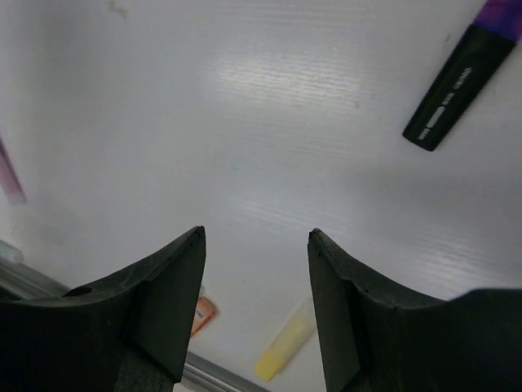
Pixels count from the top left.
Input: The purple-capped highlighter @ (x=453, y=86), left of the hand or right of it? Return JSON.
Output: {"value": "right"}
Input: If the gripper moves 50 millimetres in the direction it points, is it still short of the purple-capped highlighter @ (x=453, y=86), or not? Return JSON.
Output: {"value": true}
